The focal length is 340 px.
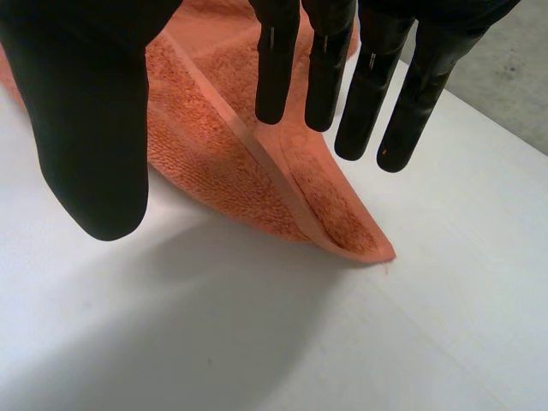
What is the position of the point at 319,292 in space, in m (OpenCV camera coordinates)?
(0.026, 0.047, 0.177)

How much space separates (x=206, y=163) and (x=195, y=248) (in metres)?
0.046

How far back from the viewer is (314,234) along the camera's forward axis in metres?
0.190

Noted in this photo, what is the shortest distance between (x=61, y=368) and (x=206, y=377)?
0.052 meters

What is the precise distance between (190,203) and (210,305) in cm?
5.6

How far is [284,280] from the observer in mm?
174

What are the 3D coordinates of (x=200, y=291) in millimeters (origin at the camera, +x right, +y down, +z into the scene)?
(-32, 41, 155)

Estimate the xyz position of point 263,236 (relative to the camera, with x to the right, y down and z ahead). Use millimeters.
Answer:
(-4, 19, 185)

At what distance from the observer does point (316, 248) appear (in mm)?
193

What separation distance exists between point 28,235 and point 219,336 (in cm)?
9.4

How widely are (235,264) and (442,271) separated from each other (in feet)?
0.472

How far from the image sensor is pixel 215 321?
0.148m

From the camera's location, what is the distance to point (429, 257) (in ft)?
0.752

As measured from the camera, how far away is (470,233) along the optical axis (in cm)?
27.1

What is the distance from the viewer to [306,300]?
171 mm

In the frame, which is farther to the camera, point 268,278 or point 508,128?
point 508,128

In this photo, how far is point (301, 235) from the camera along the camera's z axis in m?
0.189

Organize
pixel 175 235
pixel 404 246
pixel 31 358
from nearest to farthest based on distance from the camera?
pixel 31 358
pixel 175 235
pixel 404 246

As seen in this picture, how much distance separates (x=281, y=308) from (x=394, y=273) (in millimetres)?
82

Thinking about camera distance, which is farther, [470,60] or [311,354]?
[470,60]

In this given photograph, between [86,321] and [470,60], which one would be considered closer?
[86,321]

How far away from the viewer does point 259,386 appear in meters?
0.135

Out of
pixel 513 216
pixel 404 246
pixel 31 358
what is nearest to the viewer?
pixel 31 358
